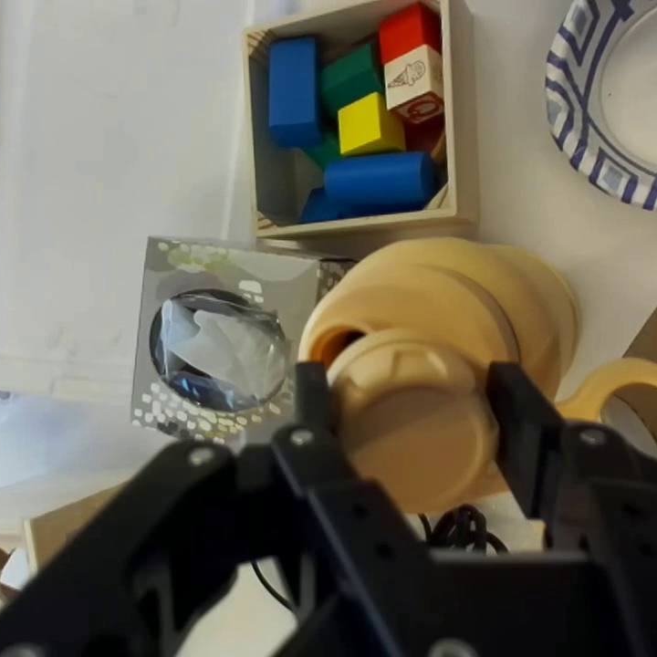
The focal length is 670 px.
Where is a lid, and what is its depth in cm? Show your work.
Position in the image: (418, 427)
Endpoints: (376, 332), (450, 508)
Apparent size = √((450 − 376)² + (508 − 332)²) = 191 px
Physical size ≈ 4.6 cm
Depth = focal length × physical size ÷ apparent size = 670 × 4.6 ÷ 191 = 16.1 cm
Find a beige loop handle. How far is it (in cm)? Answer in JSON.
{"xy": [625, 372], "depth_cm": 18.5}
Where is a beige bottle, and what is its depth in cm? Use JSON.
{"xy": [450, 304], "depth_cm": 18.2}
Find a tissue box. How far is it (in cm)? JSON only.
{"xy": [231, 295], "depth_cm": 36.6}
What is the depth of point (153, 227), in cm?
49.3
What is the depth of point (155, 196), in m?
0.490
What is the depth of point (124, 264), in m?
0.493
